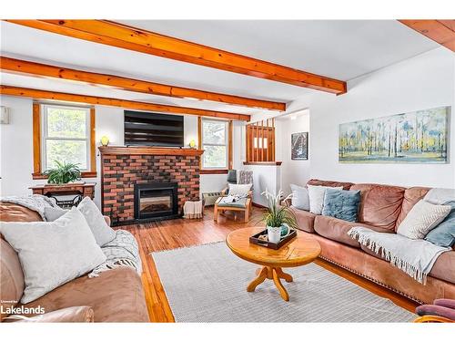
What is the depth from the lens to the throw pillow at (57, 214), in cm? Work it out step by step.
Edges: (44, 210), (68, 210)
True size across the line of sight ≈ 18.9 cm
Size in pixels = 68 - 44 = 24 px
Focal length ≈ 230 px
Depth = focal length · true size / size in pixels = 230 · 18.9 / 24 = 181.1 cm
